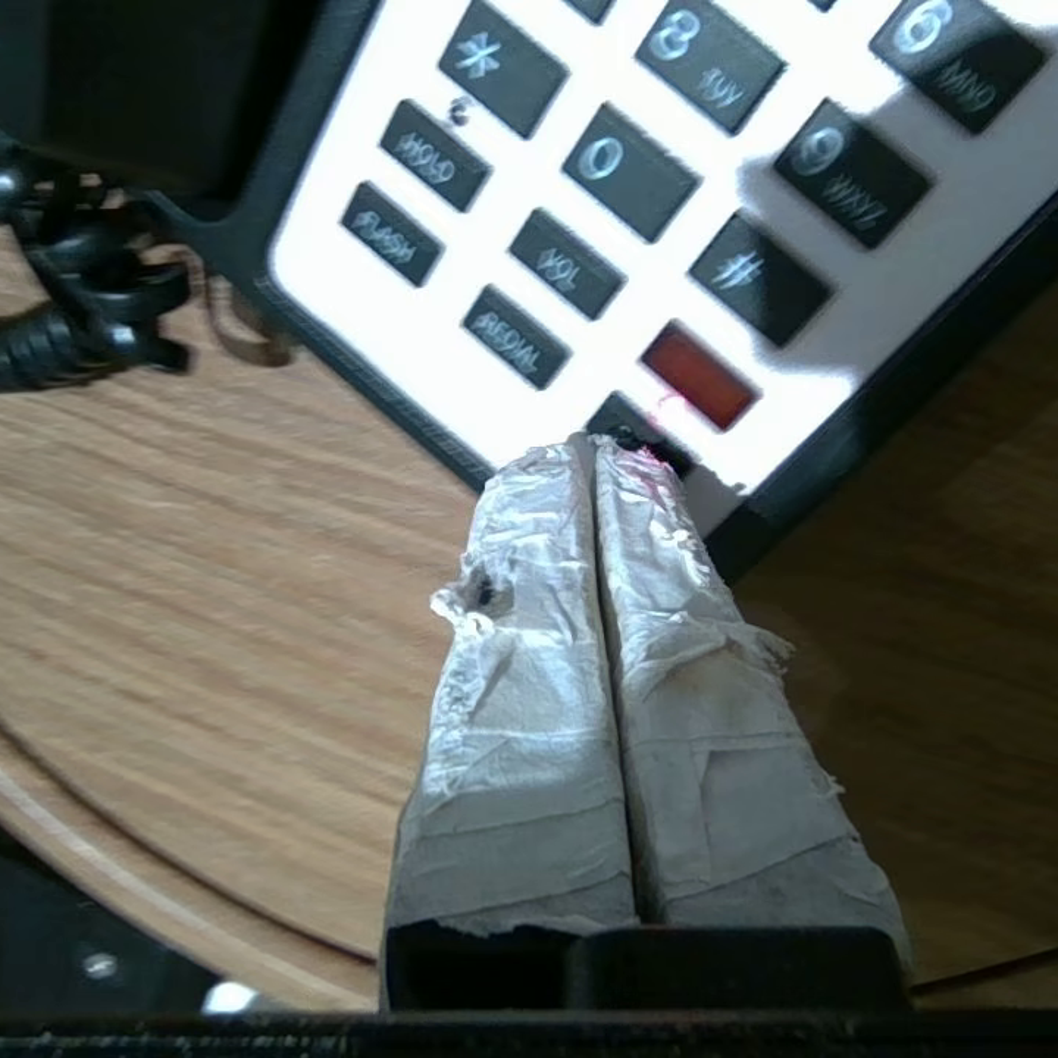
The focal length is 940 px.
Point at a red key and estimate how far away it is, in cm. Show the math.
Position in the image: (700, 373)
Opposite edges: (655, 340), (742, 415)
Apparent size = √((742 − 655)² + (415 − 340)²) = 115 px
Actual size ≈ 1.4 cm
Distance from the camera = focal length × actual size ÷ apparent size = 940 × 1.4 ÷ 115 = 11.4 cm
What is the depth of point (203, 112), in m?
0.116
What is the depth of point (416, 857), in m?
0.076
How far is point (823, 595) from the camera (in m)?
0.149
